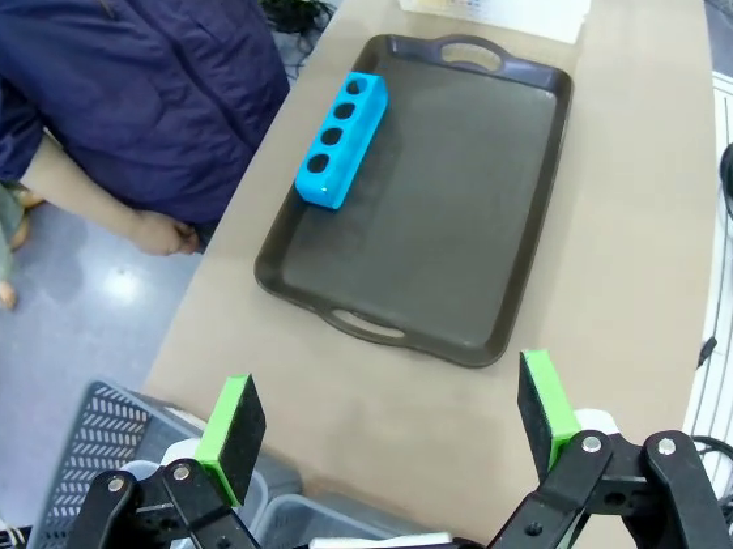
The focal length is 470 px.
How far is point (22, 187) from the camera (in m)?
1.973
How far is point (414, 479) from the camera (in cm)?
43.3
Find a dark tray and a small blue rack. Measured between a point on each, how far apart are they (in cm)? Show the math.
Dark tray: at (421, 262), depth ≈ 51.5 cm
Small blue rack: at (328, 170), depth ≈ 51.7 cm
Gap across the image ≈ 14.3 cm
Depth gap = 51.7 − 51.5 = 0.2 cm
Distance = √(gap across the image² + depth gap²) = √(14.3² + 0.2²) = 14.3 cm
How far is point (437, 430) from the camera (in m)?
0.447
